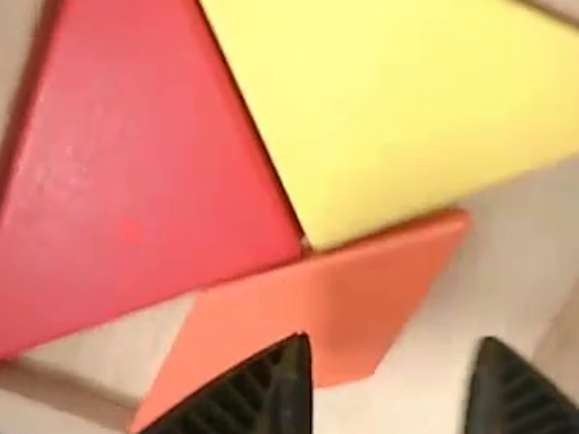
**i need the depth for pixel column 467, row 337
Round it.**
Approximately 14 cm

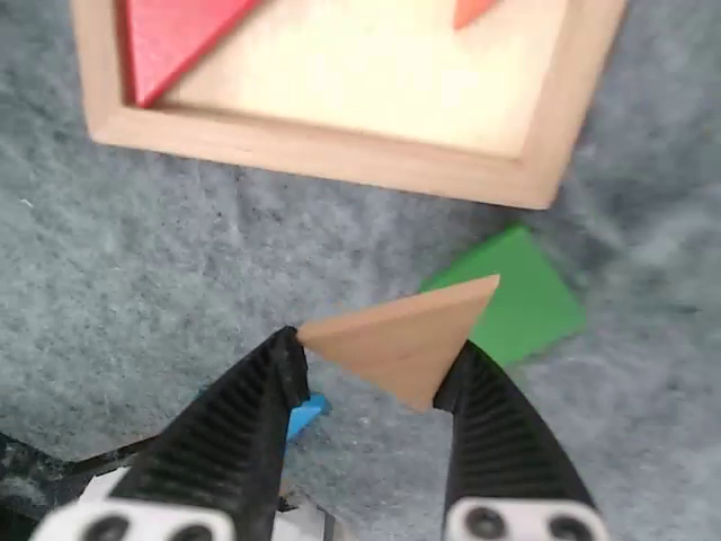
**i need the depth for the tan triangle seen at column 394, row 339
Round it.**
Approximately 11 cm

